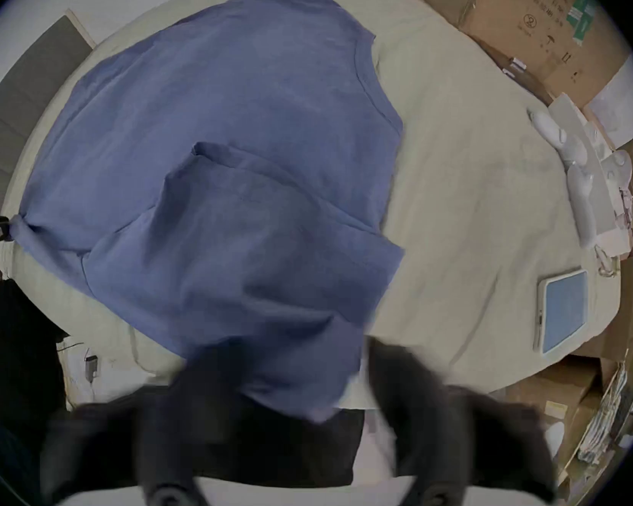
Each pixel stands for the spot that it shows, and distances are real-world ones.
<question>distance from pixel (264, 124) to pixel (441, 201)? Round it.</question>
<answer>around 14 cm</answer>
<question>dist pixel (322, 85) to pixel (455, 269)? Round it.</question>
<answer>around 17 cm</answer>
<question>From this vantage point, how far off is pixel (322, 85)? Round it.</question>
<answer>around 14 cm</answer>
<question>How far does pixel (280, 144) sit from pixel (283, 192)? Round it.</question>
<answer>around 4 cm</answer>
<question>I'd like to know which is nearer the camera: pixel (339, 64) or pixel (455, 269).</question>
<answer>pixel (455, 269)</answer>
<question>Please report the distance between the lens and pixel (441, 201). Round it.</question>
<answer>around 13 cm</answer>
